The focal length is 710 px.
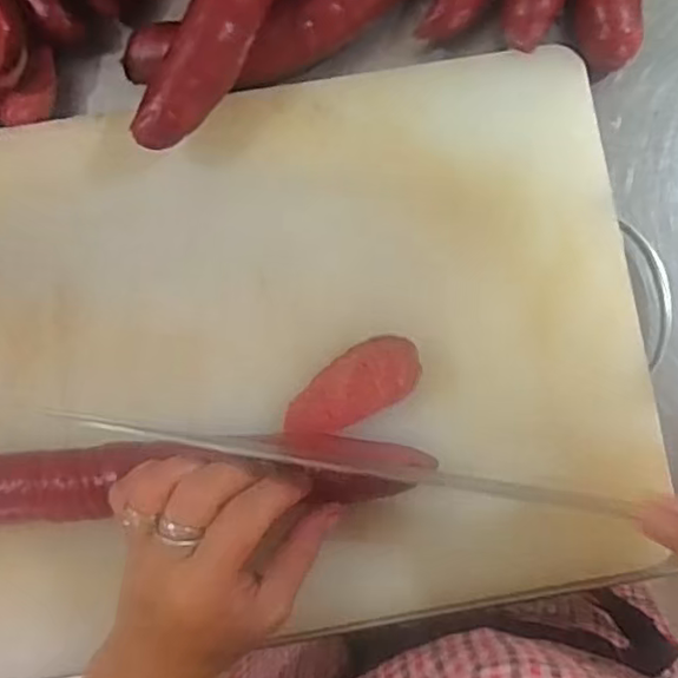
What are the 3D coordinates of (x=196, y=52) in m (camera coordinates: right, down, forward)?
(-0.073, -0.151, 0.375)

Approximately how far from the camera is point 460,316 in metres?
0.384

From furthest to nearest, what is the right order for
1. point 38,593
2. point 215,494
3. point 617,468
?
1. point 38,593
2. point 617,468
3. point 215,494

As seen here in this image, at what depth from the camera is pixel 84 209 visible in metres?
0.419

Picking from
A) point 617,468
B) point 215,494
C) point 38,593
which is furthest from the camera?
point 38,593

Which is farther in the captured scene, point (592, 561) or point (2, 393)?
point (2, 393)

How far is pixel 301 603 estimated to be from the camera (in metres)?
0.380

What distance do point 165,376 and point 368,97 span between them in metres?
0.195

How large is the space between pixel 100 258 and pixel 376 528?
0.702 ft

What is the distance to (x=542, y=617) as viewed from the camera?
0.403 metres

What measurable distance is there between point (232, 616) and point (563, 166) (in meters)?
0.284

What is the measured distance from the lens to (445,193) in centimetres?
39.1

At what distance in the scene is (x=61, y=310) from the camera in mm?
414

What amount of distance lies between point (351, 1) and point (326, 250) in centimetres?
14.3

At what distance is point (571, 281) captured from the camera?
37.5 cm

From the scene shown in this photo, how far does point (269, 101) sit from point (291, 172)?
4.8cm

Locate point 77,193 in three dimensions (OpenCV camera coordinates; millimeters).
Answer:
(-147, -84, 421)

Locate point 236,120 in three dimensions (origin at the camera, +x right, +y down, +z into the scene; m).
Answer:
(-0.058, -0.128, 0.415)

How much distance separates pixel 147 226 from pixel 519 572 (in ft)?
0.910

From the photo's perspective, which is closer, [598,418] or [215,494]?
[215,494]

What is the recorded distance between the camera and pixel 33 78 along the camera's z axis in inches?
17.19

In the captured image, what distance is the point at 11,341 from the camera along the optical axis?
0.415 meters

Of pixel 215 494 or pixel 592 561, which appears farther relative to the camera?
pixel 592 561
